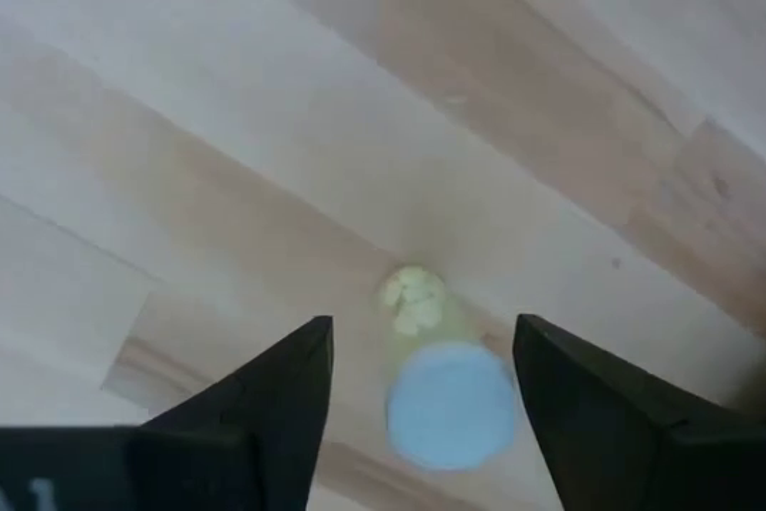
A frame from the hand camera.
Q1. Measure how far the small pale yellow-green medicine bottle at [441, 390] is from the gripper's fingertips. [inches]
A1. roughly 0.8 inches

